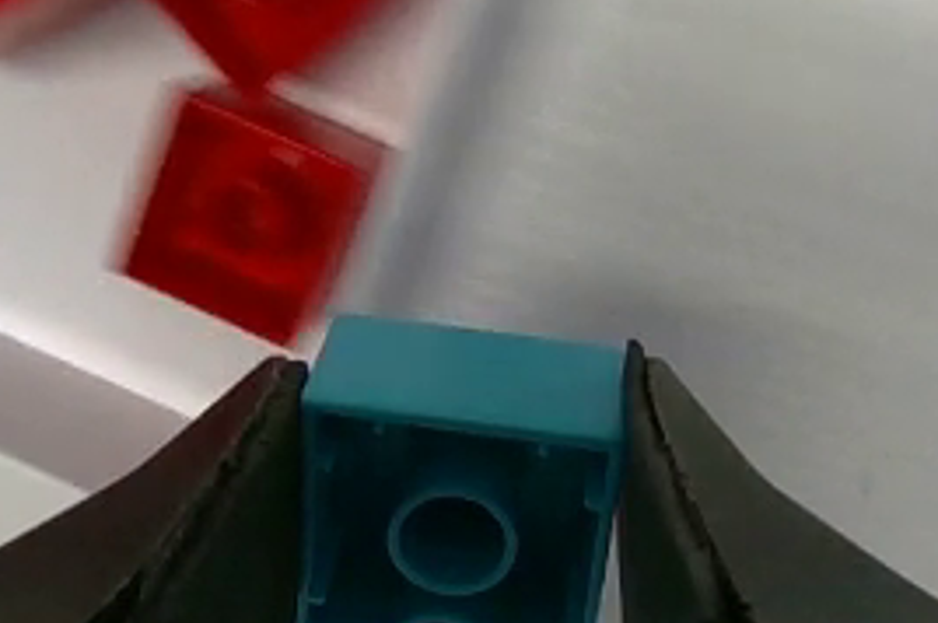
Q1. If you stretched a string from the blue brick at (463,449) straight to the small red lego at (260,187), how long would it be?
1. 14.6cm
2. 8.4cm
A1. 2. 8.4cm

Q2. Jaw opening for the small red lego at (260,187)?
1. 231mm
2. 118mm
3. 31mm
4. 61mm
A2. 3. 31mm

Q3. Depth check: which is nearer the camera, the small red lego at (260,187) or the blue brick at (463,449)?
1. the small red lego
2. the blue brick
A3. 2. the blue brick

